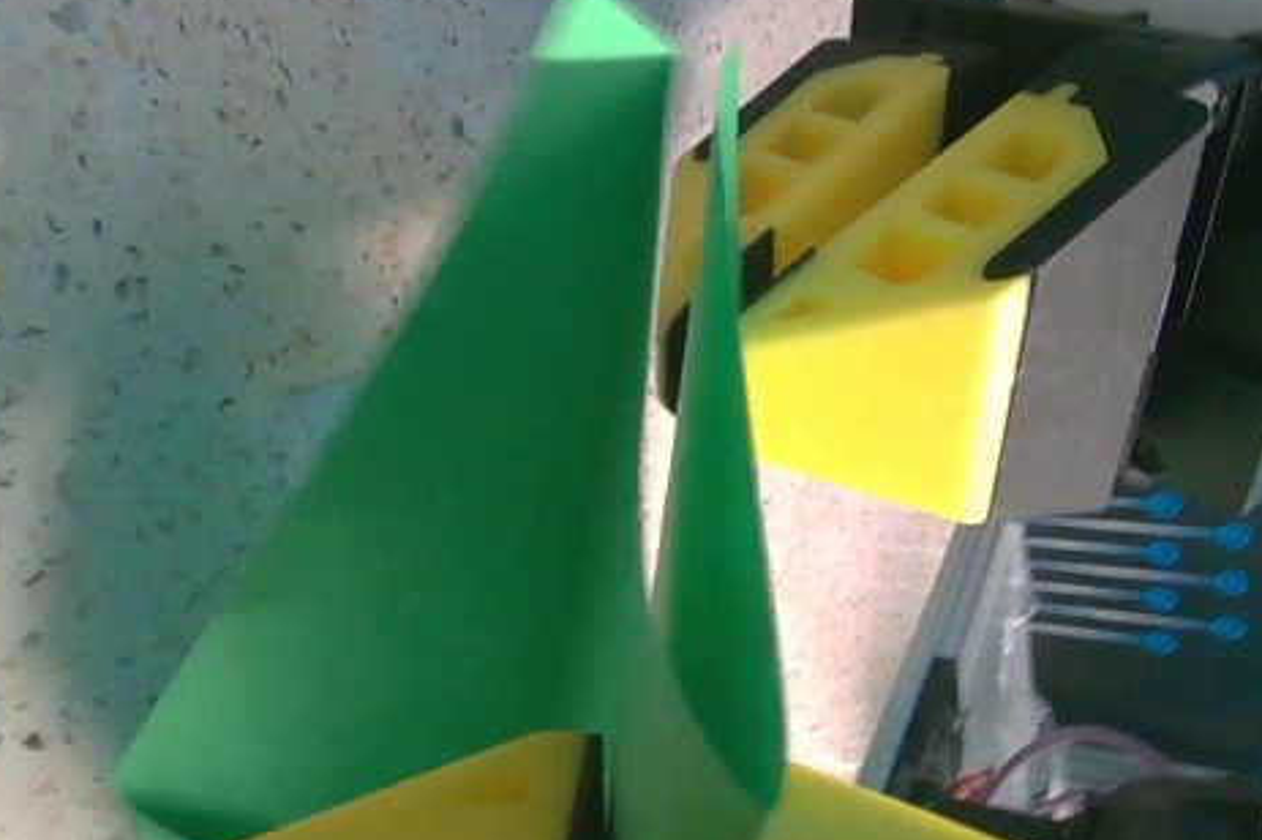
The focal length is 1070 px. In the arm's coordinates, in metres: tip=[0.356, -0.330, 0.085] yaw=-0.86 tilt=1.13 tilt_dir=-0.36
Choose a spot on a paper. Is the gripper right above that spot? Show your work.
Paper: at (467, 465)
Where the gripper would land: (100, 667)
Error right in the image ≈ 0.019 m
Error up in the image ≈ 0.025 m
Image right, in the arm's axes = (cos(yaw), sin(yaw)) = (cos(-0.86), sin(-0.86)) = (0.652, -0.758)
Image up, in the arm's axes = (-sin(yaw), cos(yaw)) = (0.758, 0.652)
Move = error right × image right + error up × image up = 0.019 × (0.652, -0.758) + 0.025 × (0.758, 0.652) = (0.031, 0.002) m
Target = tip + move = (0.356, -0.330) + (0.031, 0.002) = (0.387, -0.328) m
Distance to move = √(0.031² + 0.002²) = 0.031 m
Lined up (within 0.02 m)? 0.031 ≥ 0.02, so no
